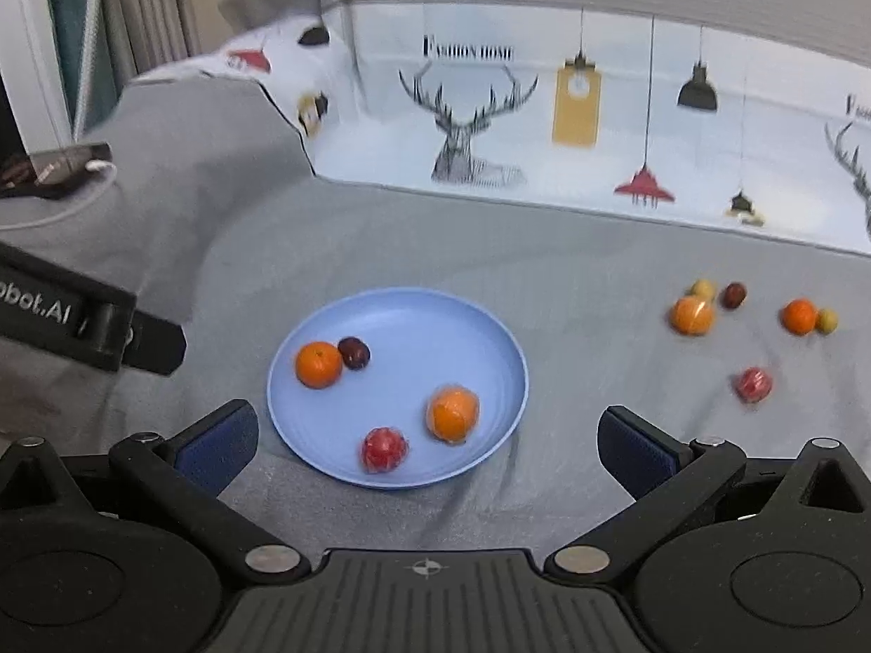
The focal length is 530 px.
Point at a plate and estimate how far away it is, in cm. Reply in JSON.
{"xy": [427, 338], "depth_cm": 44.9}
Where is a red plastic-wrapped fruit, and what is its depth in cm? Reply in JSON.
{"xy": [384, 449], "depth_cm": 34.3}
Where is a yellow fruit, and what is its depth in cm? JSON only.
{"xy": [828, 322], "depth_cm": 41.6}
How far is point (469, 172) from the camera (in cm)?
67.5
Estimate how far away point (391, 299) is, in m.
0.470
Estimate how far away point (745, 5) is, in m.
0.539
